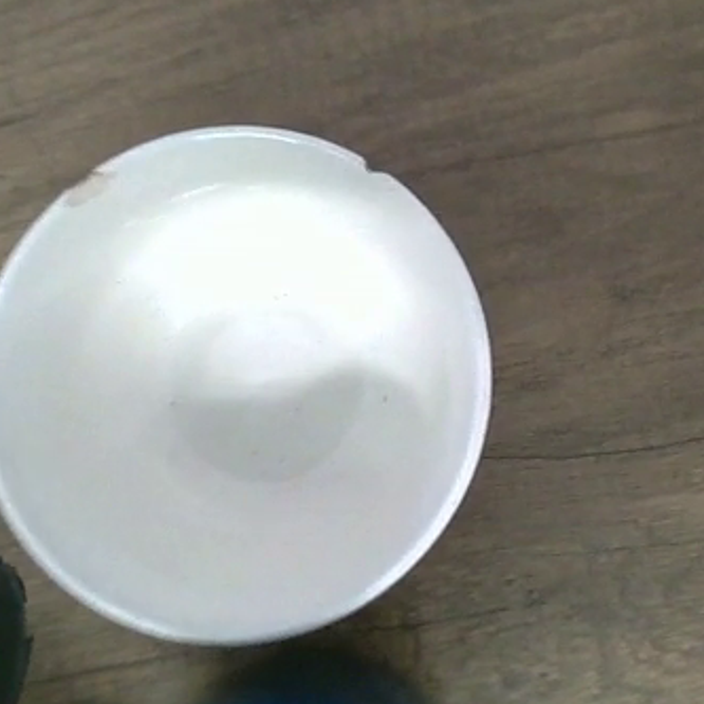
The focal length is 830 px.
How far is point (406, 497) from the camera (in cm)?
19.5
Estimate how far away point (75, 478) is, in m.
0.20
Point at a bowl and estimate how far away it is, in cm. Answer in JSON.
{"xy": [229, 387], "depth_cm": 23.9}
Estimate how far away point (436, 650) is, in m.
0.23
